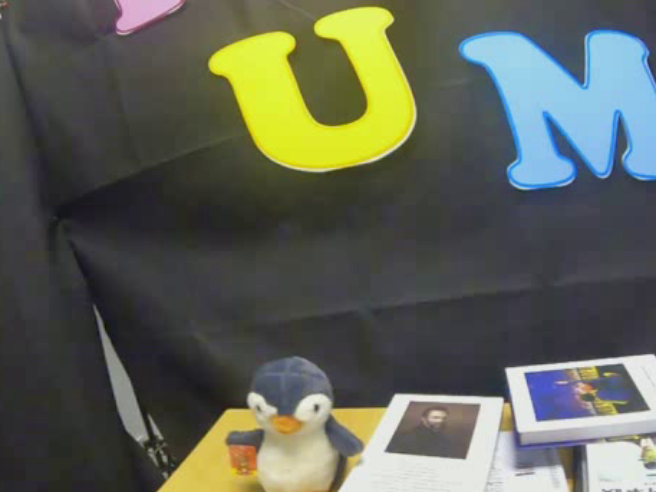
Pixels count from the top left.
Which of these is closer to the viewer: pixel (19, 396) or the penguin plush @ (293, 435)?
I'd say the penguin plush @ (293, 435).
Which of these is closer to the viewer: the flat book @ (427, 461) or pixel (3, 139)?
I'd say the flat book @ (427, 461).
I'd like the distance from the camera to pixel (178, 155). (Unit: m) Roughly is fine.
The camera is 0.89 metres from pixel (178, 155).
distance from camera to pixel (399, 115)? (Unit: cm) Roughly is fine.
Roughly 78 centimetres.
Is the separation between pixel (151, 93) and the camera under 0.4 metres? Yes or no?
No.
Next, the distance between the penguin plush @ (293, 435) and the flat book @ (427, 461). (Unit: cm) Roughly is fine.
roughly 17 centimetres
